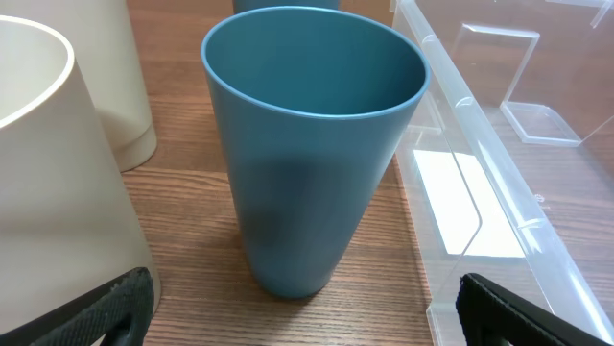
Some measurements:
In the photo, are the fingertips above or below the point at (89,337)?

Above

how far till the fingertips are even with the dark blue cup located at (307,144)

Approximately 0.028 m

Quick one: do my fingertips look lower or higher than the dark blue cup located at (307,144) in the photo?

Lower

